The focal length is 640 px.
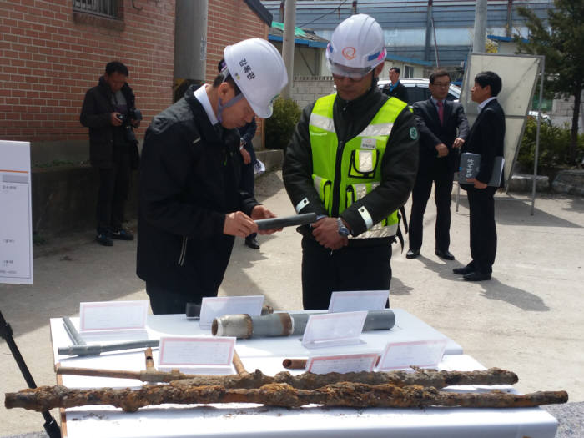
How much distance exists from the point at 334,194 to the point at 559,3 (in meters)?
10.3

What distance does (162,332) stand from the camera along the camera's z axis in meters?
2.23

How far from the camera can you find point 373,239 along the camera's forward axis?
297 centimetres

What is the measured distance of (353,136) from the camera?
2902 millimetres

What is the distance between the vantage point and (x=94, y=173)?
25.2 feet

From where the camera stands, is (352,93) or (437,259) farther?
(437,259)

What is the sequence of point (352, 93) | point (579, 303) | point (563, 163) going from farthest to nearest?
point (563, 163)
point (579, 303)
point (352, 93)

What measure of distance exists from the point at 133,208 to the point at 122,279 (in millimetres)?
2638

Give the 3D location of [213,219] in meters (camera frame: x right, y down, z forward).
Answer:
(-0.30, 0.00, 2.49)

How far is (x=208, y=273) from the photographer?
8.95ft

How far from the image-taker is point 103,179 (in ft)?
24.0

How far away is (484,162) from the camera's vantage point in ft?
20.6

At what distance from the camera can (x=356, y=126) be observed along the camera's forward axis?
292cm

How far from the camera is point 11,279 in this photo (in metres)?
2.32

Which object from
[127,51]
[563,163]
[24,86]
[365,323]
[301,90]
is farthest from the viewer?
[301,90]

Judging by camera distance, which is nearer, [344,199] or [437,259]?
[344,199]

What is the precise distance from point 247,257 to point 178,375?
5275 mm

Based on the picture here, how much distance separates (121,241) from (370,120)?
5.14 metres

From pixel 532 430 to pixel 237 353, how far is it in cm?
90

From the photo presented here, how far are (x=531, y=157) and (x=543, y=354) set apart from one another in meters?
7.95

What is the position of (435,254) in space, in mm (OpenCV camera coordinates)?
(1701, 416, 7648)

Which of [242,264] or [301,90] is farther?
[301,90]

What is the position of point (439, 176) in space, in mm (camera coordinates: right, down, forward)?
(1670, -482, 7297)
